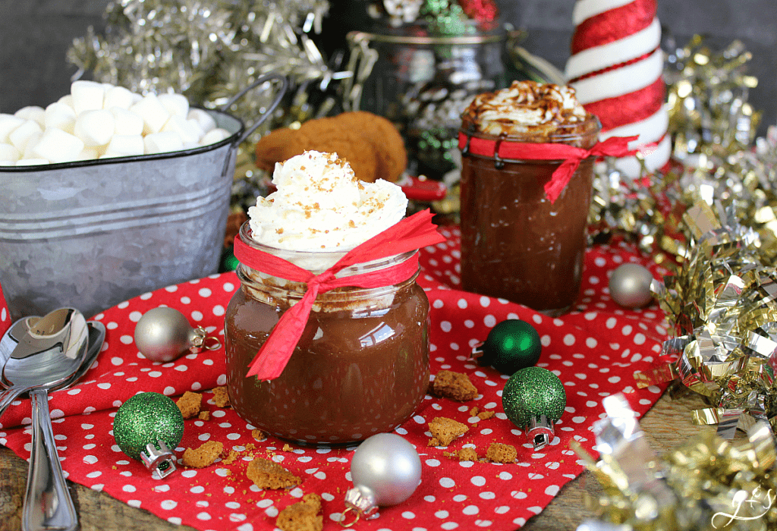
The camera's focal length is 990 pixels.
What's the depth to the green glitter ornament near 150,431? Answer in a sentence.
Seen from the camera, the green glitter ornament near 150,431 lies at a depth of 0.37 m.
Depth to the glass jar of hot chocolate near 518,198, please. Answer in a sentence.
The camera's distance to the glass jar of hot chocolate near 518,198 comes out to 0.49 m.
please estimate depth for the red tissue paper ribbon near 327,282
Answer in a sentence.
The red tissue paper ribbon near 327,282 appears at a camera distance of 0.36 m.
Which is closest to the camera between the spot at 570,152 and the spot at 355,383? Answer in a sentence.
Of the spot at 570,152 and the spot at 355,383, nearest the camera position is the spot at 355,383.
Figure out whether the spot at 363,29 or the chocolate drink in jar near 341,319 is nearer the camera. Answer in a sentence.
The nearer to the camera, of the chocolate drink in jar near 341,319 and the spot at 363,29, is the chocolate drink in jar near 341,319.
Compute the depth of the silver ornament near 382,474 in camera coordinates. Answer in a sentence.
In camera coordinates, the silver ornament near 382,474 has a depth of 0.35 m.
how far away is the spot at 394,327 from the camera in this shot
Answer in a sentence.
The estimated depth of the spot at 394,327 from the camera is 0.38 m.
